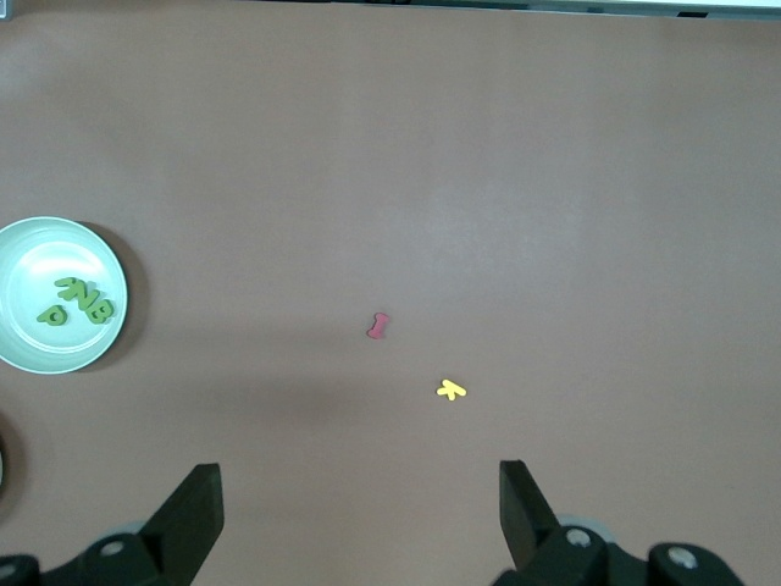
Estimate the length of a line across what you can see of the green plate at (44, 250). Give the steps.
Physical size ≈ 19.1 cm
Edges: (64, 219), (64, 371)
Size in the image = 371 - 219 = 152 px
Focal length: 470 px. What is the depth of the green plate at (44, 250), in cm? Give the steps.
Depth = focal length * physical size / size in the image = 470 * 19.1 / 152 = 59.1 cm
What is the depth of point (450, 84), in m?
0.602
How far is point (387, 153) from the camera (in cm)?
60.5
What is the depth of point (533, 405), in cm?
61.7
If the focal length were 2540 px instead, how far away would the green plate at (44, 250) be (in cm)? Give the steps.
Depth = focal length * physical size / size in the image = 2540 * 19.1 / 152 = 319.2 cm
